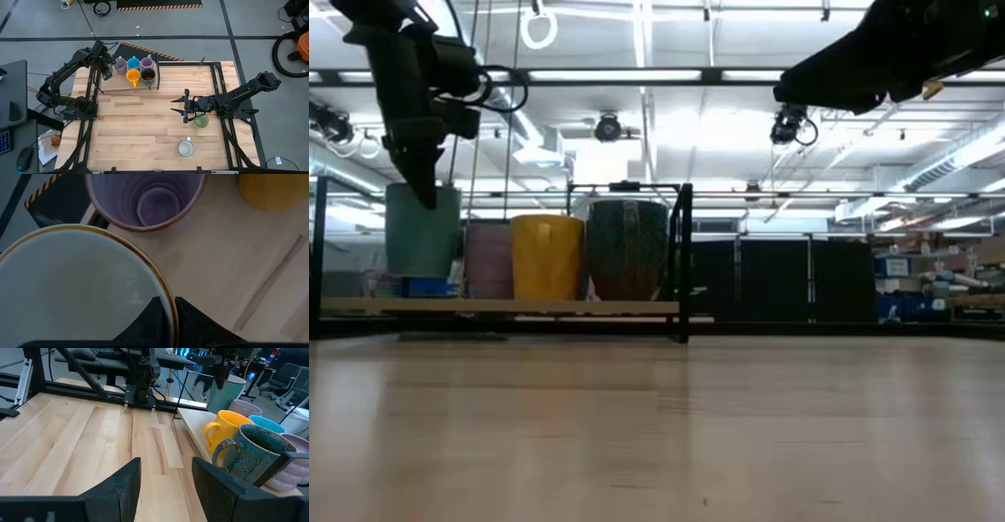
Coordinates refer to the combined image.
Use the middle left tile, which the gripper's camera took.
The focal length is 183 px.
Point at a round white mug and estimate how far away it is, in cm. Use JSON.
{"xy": [69, 307], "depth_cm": 12.2}
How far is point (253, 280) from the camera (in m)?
0.21
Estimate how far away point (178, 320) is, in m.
0.09
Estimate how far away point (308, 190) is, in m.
0.13
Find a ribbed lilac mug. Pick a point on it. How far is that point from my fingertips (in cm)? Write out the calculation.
Where the fingertips would meet: at (170, 307), depth: about 11.0 cm
Ribbed lilac mug: at (143, 198), depth: about 21.6 cm
Ahead = object depth - fingertip depth = 21.6 - 11.0 = 10.6 cm
Right of the fingertips: about -2.2 cm
Down from the fingertips: about -11.1 cm
Total distance = sqrt(ahead^2 + right^2 + down^2) = sqrt(10.6^2 + (-2.2)^2 + (-11.1)^2) = 15.5 cm
